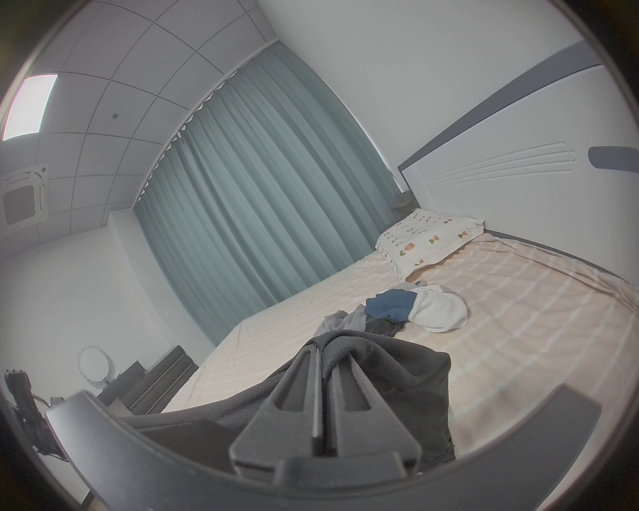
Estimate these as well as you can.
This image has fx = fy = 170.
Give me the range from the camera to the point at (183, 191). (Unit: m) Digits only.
1.73
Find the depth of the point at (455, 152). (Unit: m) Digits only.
0.48
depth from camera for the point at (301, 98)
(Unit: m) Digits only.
1.30
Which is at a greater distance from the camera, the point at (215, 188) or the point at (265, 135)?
point at (215, 188)
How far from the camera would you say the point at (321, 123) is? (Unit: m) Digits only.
1.36
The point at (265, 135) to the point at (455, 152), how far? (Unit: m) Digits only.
1.62
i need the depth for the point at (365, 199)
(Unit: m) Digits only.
1.52
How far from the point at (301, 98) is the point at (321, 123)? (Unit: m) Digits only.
0.36
